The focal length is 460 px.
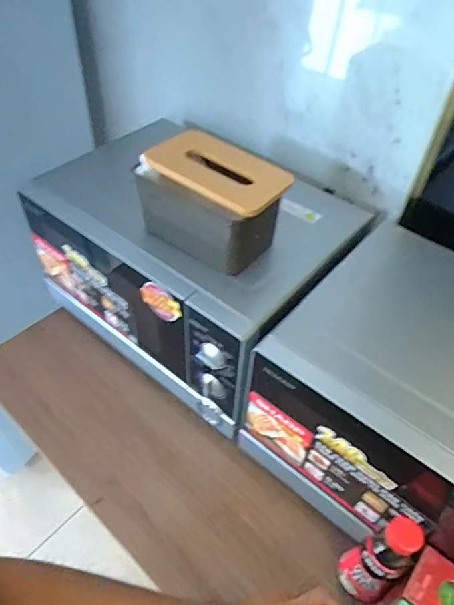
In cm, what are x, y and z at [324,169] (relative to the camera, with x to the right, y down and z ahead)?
(16.1, -21.8, 74.9)

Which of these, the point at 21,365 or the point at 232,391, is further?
the point at 21,365

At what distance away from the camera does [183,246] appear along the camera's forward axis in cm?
62.4

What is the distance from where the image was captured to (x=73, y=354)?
82.0cm

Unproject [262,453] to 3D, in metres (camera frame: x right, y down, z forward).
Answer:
(0.052, 0.223, 0.677)

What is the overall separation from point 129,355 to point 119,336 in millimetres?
39

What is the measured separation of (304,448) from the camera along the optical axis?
0.593m

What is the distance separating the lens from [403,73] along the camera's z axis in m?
0.605

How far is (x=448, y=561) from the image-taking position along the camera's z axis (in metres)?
0.523

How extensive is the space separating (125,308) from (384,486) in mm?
434

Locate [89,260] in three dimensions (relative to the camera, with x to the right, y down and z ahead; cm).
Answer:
(-20.7, -6.4, 68.6)

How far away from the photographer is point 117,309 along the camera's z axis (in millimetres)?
727

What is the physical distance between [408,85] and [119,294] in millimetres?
503

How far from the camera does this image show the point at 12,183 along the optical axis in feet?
2.464

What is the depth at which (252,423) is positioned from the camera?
647mm

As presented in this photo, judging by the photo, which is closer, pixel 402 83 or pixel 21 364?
pixel 402 83

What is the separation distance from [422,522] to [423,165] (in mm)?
467

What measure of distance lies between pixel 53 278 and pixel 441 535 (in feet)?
2.303

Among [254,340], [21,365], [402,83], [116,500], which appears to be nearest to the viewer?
[254,340]

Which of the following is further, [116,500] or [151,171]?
[116,500]

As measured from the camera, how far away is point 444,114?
595 mm

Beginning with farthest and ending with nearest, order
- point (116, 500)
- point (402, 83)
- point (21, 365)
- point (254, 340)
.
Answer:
point (21, 365)
point (116, 500)
point (402, 83)
point (254, 340)

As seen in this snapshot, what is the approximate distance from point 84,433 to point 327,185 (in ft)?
1.922
